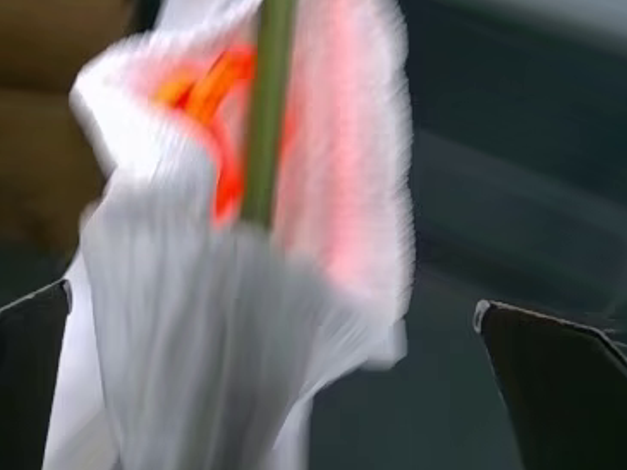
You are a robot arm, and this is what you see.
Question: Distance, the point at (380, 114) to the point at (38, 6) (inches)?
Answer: ~32.5 in

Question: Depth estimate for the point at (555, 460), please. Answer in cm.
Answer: ~8.9 cm

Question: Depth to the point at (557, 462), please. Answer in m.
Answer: ~0.089 m

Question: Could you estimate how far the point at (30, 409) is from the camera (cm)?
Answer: ~8.1 cm

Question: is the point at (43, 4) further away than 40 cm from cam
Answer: Yes

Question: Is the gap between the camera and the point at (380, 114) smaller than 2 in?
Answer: No

